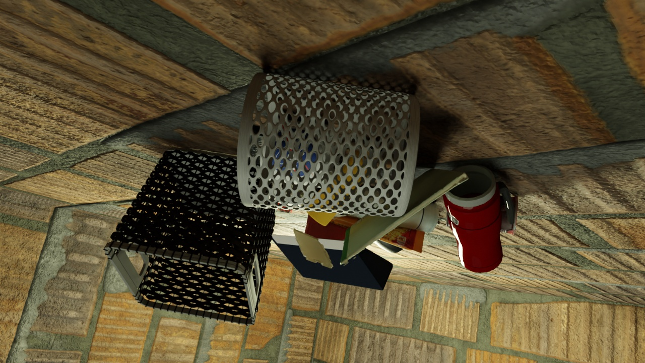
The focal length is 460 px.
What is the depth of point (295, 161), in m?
0.627
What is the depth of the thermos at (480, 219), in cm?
76.7
